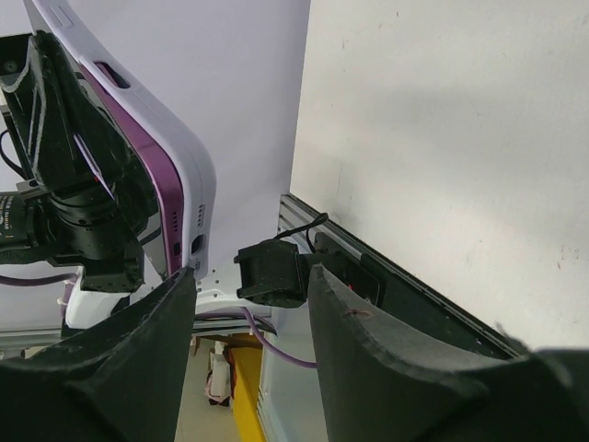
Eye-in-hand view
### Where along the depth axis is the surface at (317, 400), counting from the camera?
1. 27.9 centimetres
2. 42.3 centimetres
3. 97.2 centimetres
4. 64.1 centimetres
4.

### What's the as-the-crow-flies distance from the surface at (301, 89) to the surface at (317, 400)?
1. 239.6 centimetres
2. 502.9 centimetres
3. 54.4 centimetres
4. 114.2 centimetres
3.

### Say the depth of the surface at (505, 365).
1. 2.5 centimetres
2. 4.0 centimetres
2.

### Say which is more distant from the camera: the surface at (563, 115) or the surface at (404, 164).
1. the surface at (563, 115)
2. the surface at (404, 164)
2.

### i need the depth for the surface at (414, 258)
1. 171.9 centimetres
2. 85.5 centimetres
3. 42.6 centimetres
3.

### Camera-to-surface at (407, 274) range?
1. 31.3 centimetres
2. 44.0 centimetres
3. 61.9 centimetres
2.

